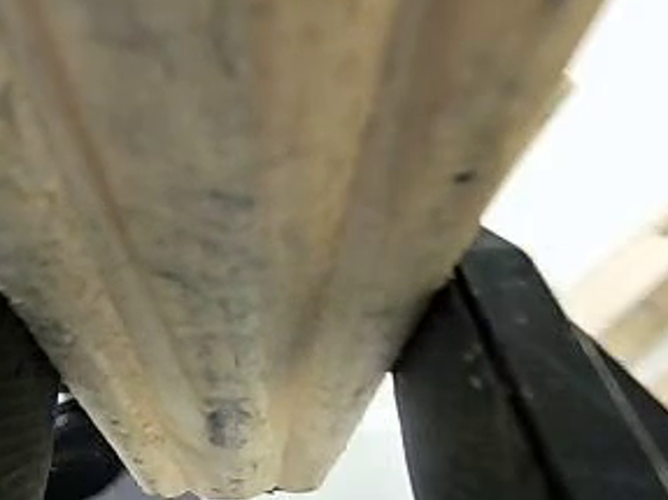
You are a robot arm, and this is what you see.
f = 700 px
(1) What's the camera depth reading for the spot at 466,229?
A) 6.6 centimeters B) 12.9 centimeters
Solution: A
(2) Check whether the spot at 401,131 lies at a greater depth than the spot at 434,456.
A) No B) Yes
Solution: A
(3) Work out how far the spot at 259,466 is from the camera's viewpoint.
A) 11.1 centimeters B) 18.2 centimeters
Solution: A
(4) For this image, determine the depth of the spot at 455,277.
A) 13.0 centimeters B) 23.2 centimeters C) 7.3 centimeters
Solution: C
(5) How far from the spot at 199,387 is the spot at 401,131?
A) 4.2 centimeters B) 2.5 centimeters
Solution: A
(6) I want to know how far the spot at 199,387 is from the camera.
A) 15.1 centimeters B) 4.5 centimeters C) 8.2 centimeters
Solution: C
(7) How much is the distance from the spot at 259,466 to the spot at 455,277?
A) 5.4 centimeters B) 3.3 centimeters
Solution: A
